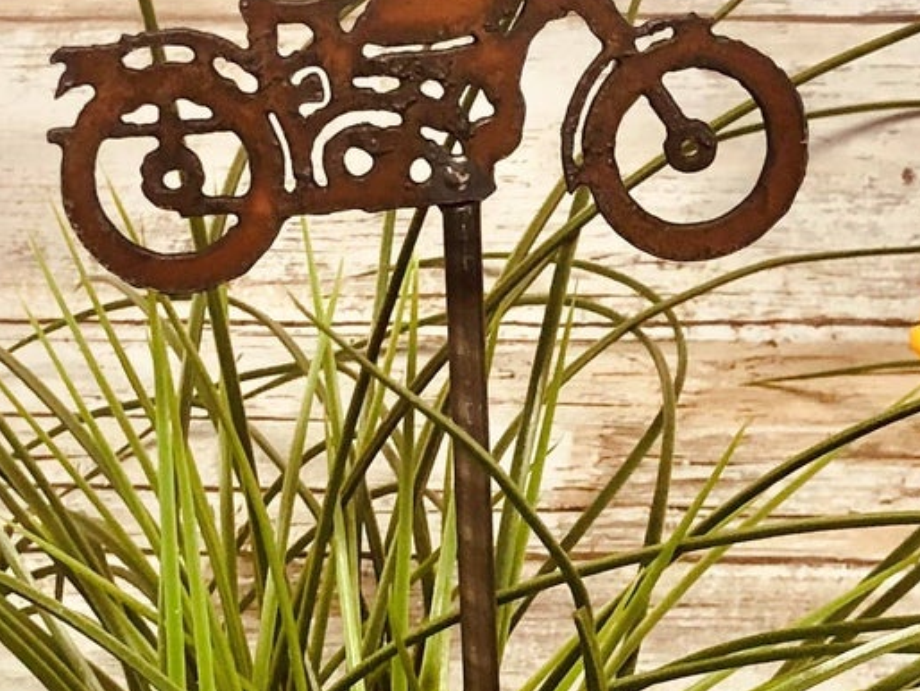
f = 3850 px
the metal stake rod at (471, 520)–the rusty metal motorcycle stake at (416, 149) distance = 0.080 meters
lens-to-motorcycle front wheel at (686, 138) distance = 0.741 meters
viewer distance to the metal stake rod at (471, 520) = 0.781 meters
lens-to-rusty metal motorcycle stake at (416, 149) distance = 0.745 meters
